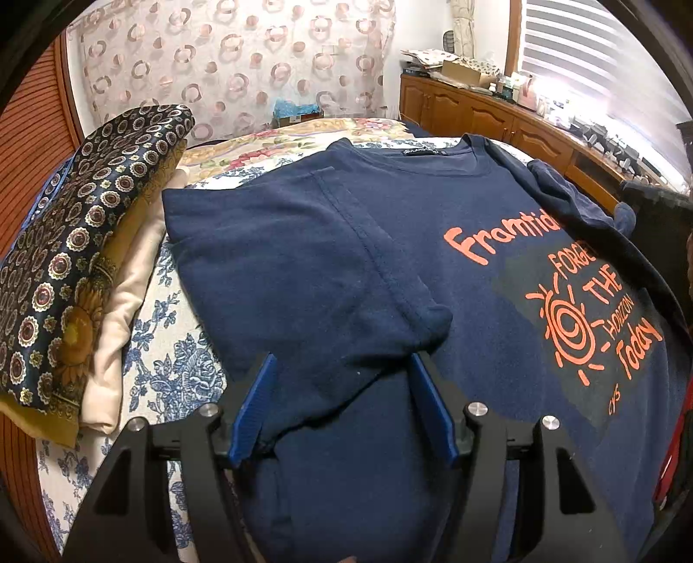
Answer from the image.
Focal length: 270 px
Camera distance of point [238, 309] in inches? 5.1
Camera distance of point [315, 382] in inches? 4.1
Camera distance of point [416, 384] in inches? 3.9
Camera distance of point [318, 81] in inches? 57.7
